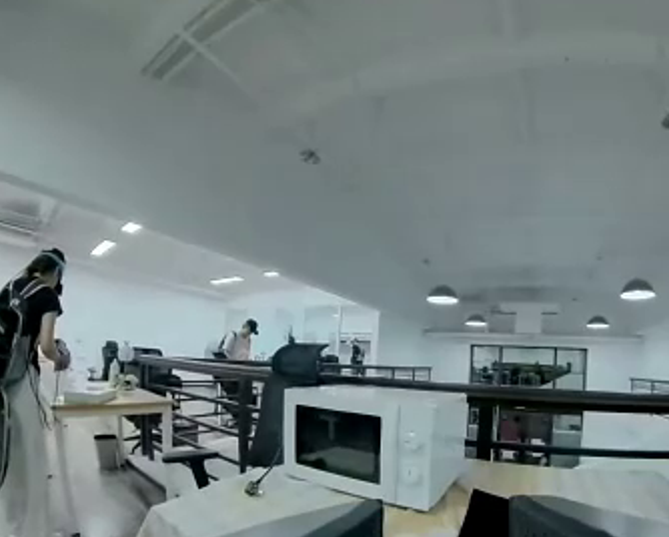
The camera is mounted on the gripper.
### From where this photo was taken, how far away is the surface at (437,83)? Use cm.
254.3

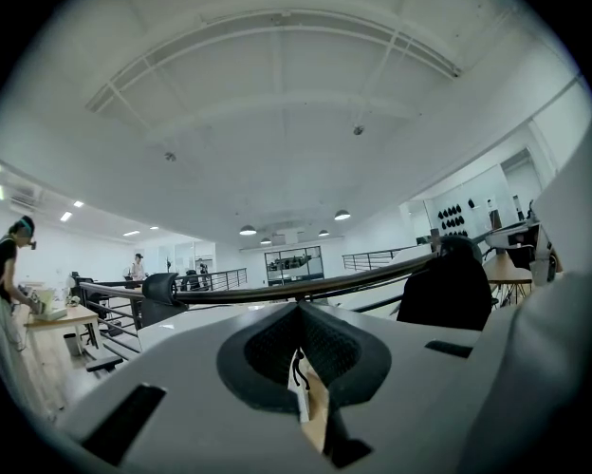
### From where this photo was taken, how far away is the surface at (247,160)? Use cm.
281.7

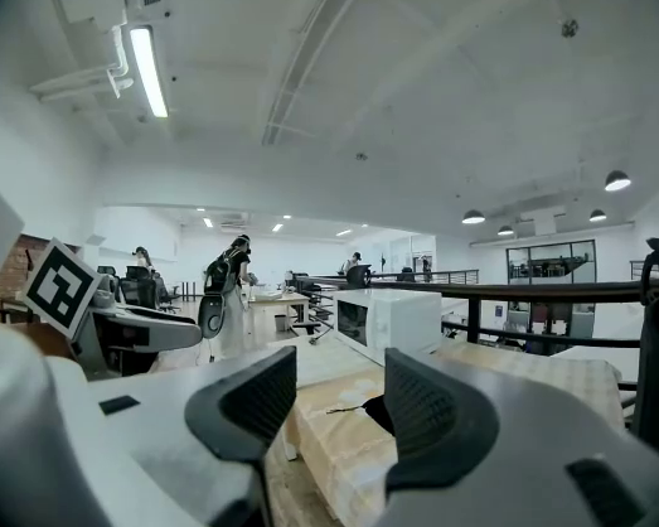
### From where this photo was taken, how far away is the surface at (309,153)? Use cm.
311.9

